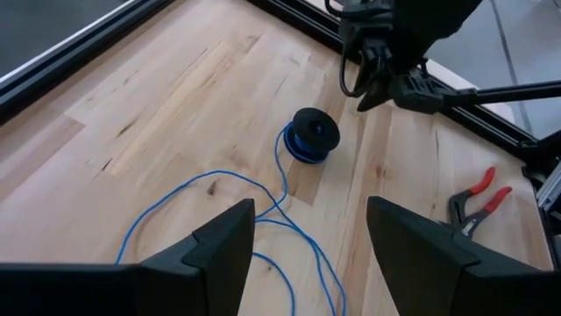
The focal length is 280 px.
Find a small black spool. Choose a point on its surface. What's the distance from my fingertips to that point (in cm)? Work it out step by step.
Where the fingertips would meet: pixel (308, 210), depth ≈ 11.0 cm
Small black spool: pixel (312, 136), depth ≈ 35.6 cm
Forward = object depth − fingertip depth = 35.6 − 11.0 = 24.6 cm
Right of the fingertips ≈ 2.8 cm
Down from the fingertips ≈ -4.9 cm
Straight-line distance = √(forward² + right² + down²) = √(24.6² + 2.8² + (-4.9)²) = 25.2 cm
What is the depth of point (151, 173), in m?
0.30
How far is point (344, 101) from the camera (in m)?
0.47
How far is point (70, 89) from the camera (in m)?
0.31
